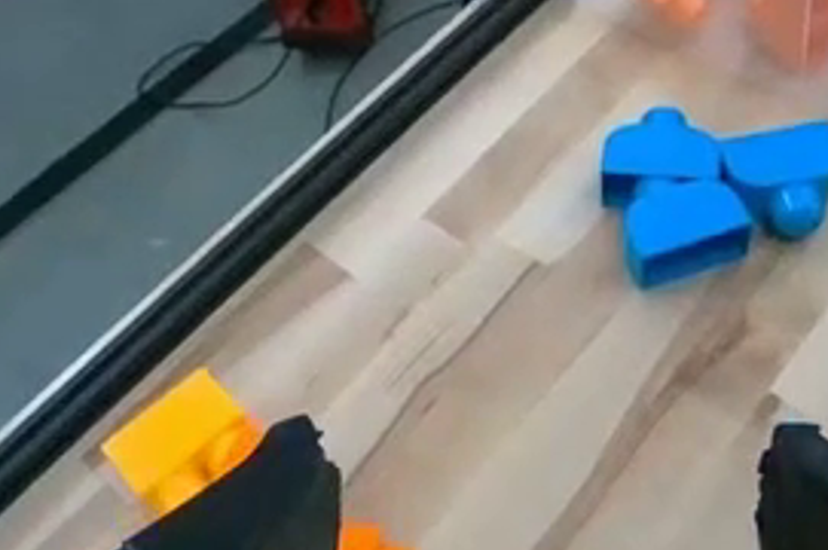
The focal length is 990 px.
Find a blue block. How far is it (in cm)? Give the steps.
Location: (652, 148)
Endpoints: (602, 167), (711, 136)
Apparent size = sqrt((711 - 602)^2 + (167 - 136)^2) = 113 px
Real size: about 6.4 cm
Depth = focal length * real size / apparent size = 990 * 6.4 / 113 = 56.1 cm
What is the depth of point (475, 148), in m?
0.610
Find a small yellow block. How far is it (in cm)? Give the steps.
Location: (190, 438)
Endpoints: (130, 482), (237, 402)
Apparent size = sqrt((237 - 130)^2 + (482 - 402)^2) = 134 px
Real size: about 6.3 cm
Depth = focal length * real size / apparent size = 990 * 6.3 / 134 = 46.5 cm
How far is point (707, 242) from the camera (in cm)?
52.2
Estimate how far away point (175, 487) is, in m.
0.476
